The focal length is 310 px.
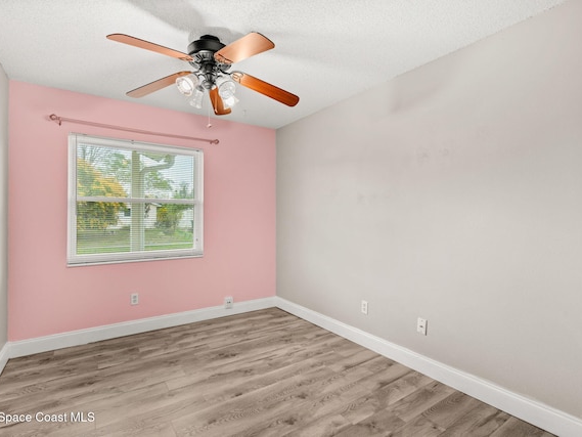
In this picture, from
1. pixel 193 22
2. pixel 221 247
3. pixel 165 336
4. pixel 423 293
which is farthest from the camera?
pixel 221 247

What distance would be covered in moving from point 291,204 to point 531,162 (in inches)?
102

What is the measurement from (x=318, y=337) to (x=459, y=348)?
137 cm

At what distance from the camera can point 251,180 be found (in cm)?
408

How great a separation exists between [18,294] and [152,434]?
1969 mm

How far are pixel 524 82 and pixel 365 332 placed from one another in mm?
2340

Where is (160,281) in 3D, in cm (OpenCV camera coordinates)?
(-147, 71, 340)

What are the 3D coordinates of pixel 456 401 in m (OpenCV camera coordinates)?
(1.13, 1.25, 2.13)

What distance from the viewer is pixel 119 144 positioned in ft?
10.4

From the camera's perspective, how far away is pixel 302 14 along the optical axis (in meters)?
1.88

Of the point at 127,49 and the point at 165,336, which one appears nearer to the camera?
the point at 127,49

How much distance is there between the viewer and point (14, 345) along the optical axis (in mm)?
2657

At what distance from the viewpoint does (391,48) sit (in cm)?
227

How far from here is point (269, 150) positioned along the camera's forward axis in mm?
4251

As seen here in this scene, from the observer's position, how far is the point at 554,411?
183 centimetres

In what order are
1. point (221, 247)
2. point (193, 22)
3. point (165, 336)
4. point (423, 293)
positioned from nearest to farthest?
point (193, 22) → point (423, 293) → point (165, 336) → point (221, 247)

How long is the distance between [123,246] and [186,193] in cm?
89

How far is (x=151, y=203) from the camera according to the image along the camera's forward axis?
3.38m

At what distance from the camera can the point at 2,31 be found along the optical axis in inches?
78.0

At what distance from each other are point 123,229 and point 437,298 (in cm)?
308

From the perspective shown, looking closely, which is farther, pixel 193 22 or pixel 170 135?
pixel 170 135

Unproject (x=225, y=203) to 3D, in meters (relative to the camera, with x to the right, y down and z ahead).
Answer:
(-0.83, -0.19, 3.87)
